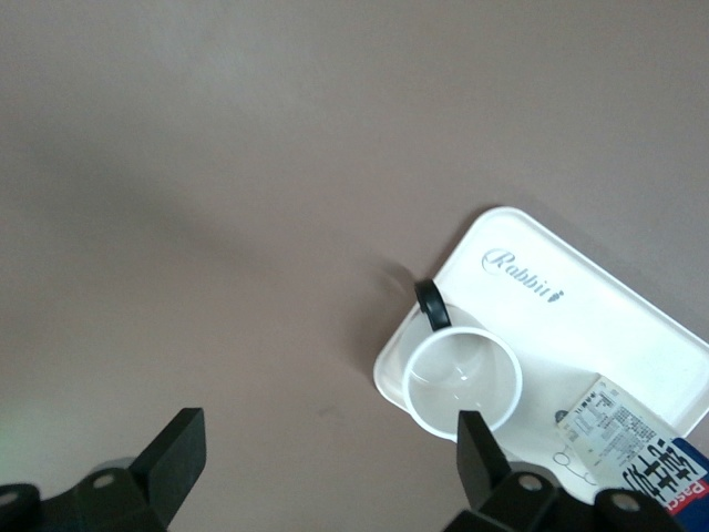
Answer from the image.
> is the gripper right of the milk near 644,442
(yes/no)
No.
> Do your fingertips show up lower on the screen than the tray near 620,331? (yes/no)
Yes.
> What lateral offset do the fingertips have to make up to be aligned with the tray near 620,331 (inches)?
10.6 inches to the right or so.
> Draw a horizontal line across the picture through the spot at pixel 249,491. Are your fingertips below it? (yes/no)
No.
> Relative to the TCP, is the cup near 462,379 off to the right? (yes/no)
Yes.
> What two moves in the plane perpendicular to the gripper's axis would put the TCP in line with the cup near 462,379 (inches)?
The in-plane displacement from the gripper axis to the cup near 462,379 amounts to 4.4 inches to the right and 2.7 inches down.
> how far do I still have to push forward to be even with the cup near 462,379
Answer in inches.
It's 10.0 inches.
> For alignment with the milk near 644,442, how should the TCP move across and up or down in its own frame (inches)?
You'd move 9.7 inches to the right and 3.8 inches down.
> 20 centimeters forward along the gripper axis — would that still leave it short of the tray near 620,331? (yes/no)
Yes.
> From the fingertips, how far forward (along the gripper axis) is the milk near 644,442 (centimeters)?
Estimated 18.1 centimeters.
